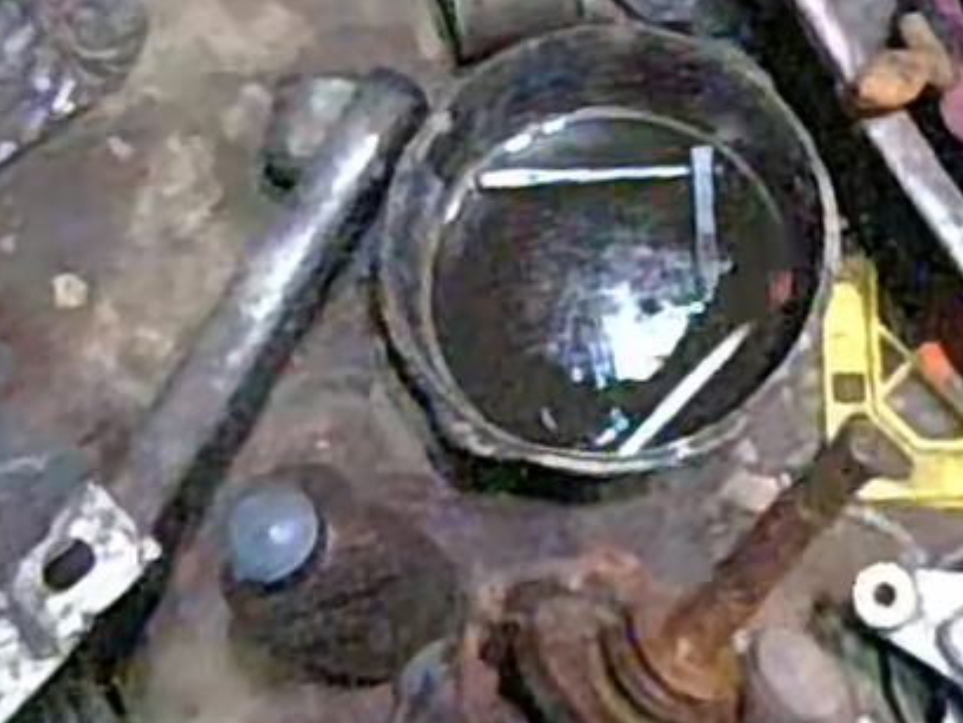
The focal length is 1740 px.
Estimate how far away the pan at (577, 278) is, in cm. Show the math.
Edges: (373, 249), (838, 249)
Actual size ≈ 20.6 cm
Size in pixels = 838 − 373 = 465 px
Distance from the camera = focal length × actual size ÷ size in pixels = 1740 × 20.6 ÷ 465 = 77.1 cm
